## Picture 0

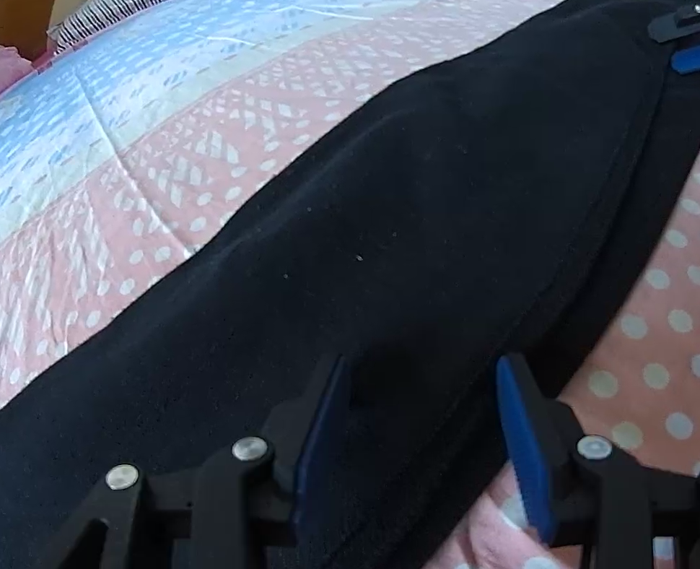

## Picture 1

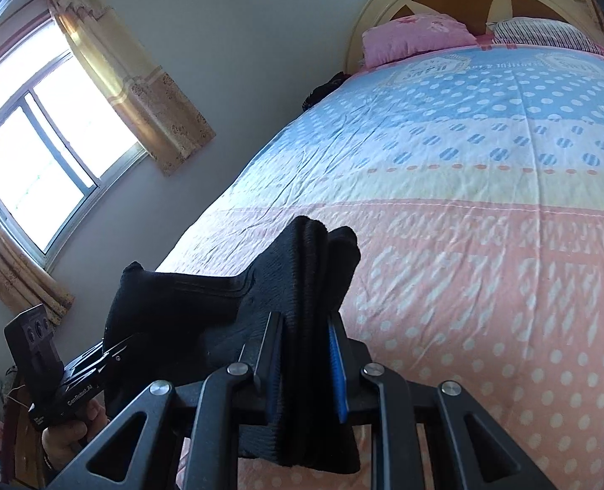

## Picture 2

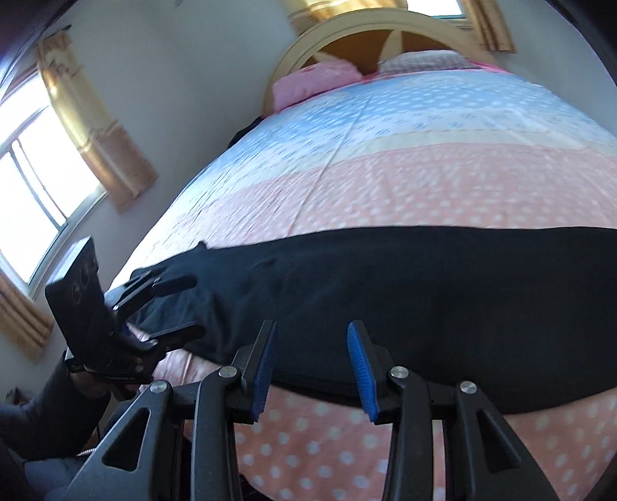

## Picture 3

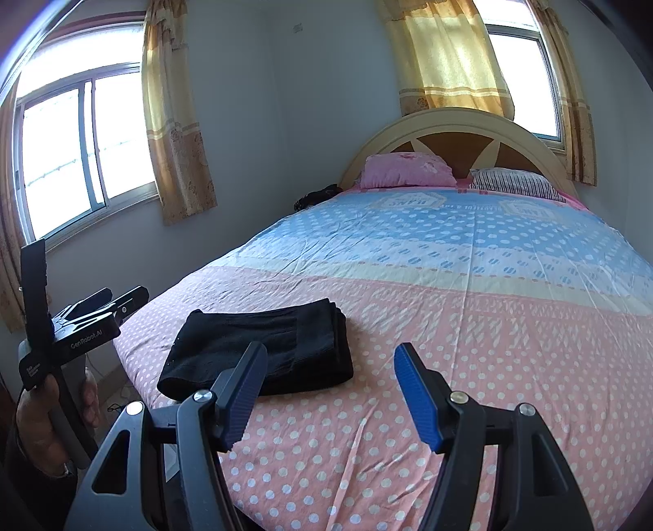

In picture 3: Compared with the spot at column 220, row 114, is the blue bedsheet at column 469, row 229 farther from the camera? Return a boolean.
false
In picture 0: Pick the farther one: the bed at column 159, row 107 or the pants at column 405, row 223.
the bed
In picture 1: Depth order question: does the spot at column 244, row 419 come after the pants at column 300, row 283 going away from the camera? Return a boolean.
false
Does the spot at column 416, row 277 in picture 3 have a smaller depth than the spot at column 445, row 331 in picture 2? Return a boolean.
false
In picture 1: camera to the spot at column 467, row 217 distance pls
~22.9 cm
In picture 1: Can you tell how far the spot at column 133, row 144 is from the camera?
~121.1 cm
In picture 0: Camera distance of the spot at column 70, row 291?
~22.8 cm
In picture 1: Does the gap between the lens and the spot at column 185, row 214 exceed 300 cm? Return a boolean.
false
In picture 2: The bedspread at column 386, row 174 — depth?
~29.4 cm
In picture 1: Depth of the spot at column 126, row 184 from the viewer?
~117.3 cm
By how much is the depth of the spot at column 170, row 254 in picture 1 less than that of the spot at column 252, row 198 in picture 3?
119.7 cm
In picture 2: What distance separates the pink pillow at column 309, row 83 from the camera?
~111.4 cm
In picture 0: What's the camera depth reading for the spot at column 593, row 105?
~20.3 cm
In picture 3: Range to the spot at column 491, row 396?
~22.3 cm
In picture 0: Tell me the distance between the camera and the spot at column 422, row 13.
~41.9 cm
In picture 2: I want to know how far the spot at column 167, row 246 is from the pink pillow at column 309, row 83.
~125.0 cm
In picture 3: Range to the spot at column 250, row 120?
~167.9 cm
